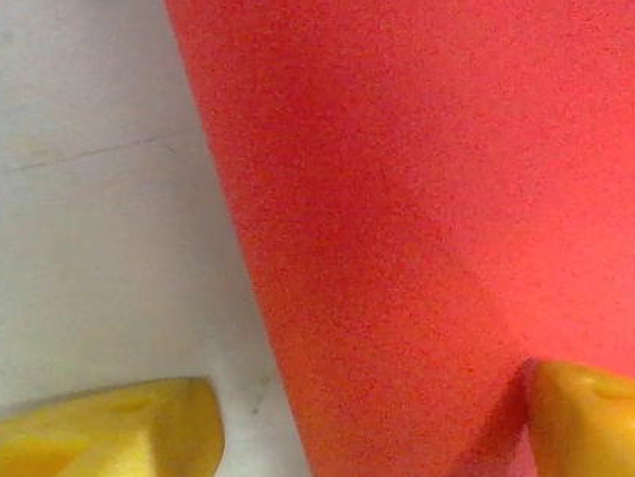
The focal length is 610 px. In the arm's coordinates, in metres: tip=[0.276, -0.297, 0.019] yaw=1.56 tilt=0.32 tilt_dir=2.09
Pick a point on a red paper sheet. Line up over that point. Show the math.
Red paper sheet: at (481, 30)
Spot straight below the gripper: (359, 390)
Error right in the picture ≈ 0.017 m
Error up in the picture ≈ 0.054 m
Picture right, in the arm's axes = (cos(yaw), sin(yaw)) = (cos(1.56), sin(1.56)) = (0.011, 1.000)
Picture up, in the arm's axes = (-sin(yaw), cos(yaw)) = (-1.000, 0.011)
Move = error right · picture right + error up · picture up = 0.017 · (0.011, 1.000) + 0.054 · (-1.000, 0.011) = (-0.054, 0.018) m
New position = tip + move = (0.276, -0.297) + (-0.054, 0.018) = (0.222, -0.279) m
Length of the move = √((-0.054)² + 0.018²) = 0.057 m
Lined up before the move (within 0.02 m)? 0.057 ≥ 0.02, so no
